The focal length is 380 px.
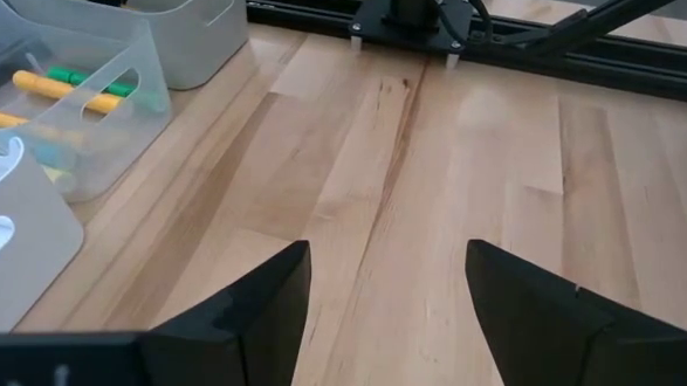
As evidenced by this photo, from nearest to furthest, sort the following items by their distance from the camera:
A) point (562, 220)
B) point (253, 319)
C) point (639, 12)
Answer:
point (253, 319) < point (562, 220) < point (639, 12)

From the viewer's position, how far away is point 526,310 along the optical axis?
0.074m

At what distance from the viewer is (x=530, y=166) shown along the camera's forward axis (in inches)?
12.49

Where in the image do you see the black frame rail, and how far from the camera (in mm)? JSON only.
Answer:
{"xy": [636, 50], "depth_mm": 384}

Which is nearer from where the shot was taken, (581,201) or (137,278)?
(137,278)

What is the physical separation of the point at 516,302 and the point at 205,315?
6.1cm

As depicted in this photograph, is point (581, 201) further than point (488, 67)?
No

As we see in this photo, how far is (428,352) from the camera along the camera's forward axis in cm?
22.7

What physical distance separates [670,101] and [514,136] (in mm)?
183

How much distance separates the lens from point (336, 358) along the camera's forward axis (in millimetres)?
226

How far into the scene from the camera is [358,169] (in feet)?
1.039

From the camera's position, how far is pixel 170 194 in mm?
301

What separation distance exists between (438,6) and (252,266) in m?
0.319

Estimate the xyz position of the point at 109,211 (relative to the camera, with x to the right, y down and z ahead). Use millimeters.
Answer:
(-177, 14, 292)

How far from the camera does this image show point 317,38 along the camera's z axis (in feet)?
1.439

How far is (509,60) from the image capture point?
1.291ft

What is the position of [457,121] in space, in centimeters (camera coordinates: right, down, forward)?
(10.7, -6.7, 35.1)

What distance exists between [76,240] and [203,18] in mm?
220
